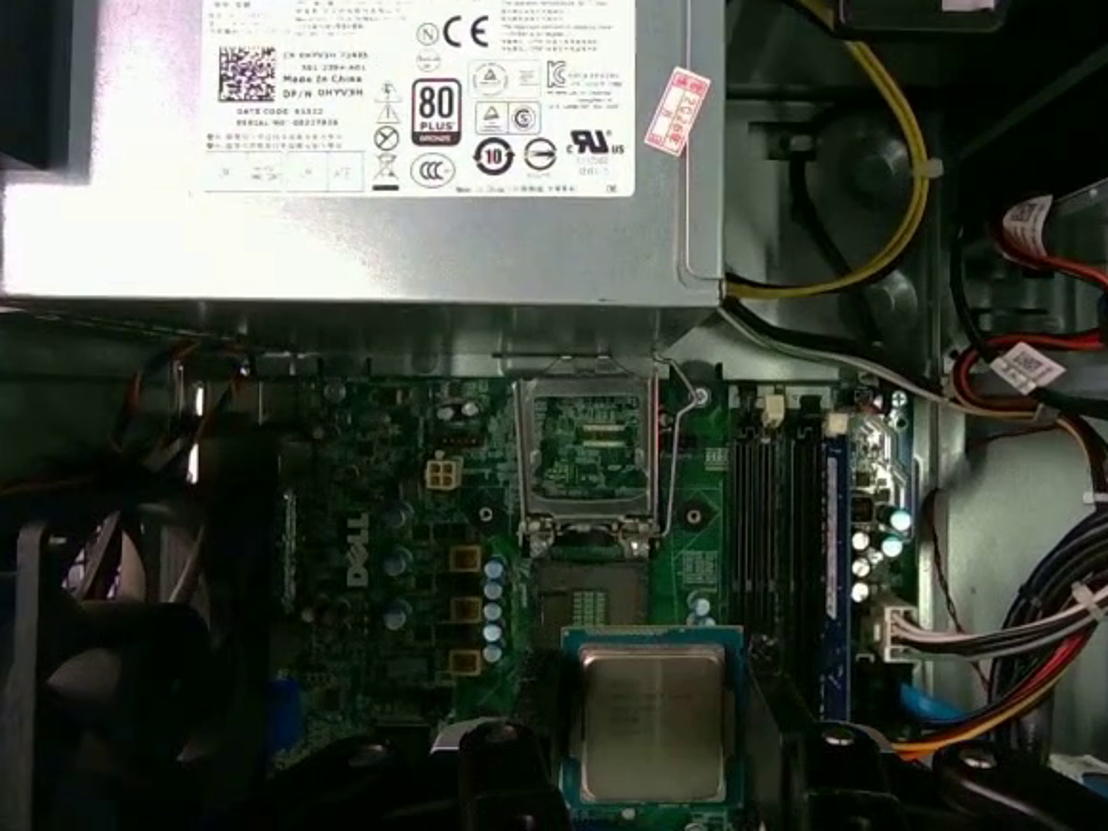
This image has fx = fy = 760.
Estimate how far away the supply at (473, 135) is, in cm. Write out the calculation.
True span ~ 11.7 cm
Endpoints: (65, 135), (721, 135)
Span in the image = 721 - 65 = 656 px
Distance = focal length * true span / span in the image = 760 * 11.7 / 656 = 13.6 cm
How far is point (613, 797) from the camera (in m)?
0.15
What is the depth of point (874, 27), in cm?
13.8
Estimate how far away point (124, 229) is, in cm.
13.3
